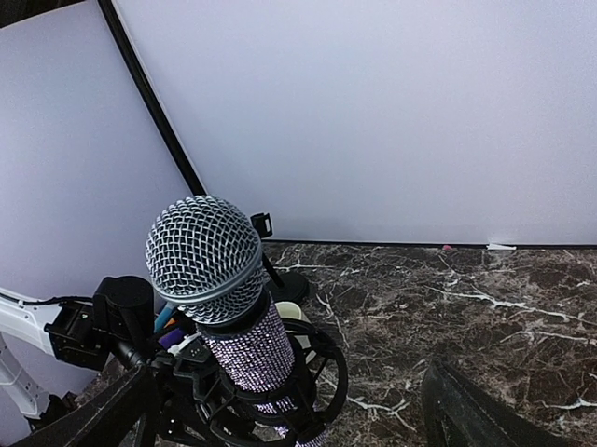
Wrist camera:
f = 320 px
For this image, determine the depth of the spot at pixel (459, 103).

47.4 cm.

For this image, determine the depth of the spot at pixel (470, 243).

61.8 cm.

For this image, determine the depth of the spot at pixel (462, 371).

38.7 cm.

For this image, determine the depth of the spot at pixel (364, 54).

51.3 cm.

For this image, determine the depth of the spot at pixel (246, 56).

63.9 cm.

